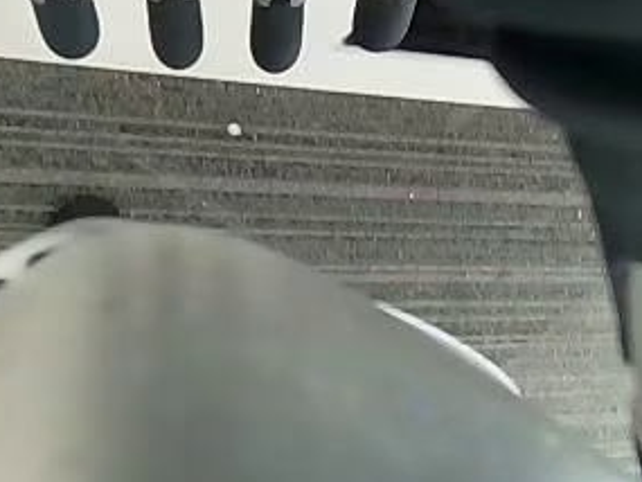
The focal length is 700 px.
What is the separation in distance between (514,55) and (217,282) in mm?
64

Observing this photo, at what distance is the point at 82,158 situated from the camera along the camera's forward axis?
59.8cm

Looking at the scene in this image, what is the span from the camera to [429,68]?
0.646 m

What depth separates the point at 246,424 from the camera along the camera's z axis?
95mm

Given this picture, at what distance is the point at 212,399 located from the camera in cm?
9.7

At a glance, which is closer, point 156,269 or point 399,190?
point 156,269

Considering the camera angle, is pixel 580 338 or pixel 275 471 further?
pixel 580 338

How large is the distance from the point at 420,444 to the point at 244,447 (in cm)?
2.3

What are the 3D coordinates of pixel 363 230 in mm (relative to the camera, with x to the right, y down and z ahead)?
(42, -11, 701)

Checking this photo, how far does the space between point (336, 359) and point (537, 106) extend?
5.1 centimetres

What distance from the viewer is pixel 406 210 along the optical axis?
2.368ft

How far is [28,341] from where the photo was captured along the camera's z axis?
106 mm

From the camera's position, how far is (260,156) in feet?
2.179

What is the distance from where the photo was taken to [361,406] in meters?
0.097

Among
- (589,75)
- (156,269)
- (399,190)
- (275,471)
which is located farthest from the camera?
(399,190)

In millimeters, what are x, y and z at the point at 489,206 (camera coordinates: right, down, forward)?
(180, -39, 762)

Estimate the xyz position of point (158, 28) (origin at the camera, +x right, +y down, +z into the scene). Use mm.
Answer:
(-39, -52, 167)

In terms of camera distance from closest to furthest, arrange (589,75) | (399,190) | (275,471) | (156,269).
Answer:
(589,75) < (275,471) < (156,269) < (399,190)

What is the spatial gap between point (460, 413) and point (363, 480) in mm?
17

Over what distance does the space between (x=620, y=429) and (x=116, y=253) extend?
798mm

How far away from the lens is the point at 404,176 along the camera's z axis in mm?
724
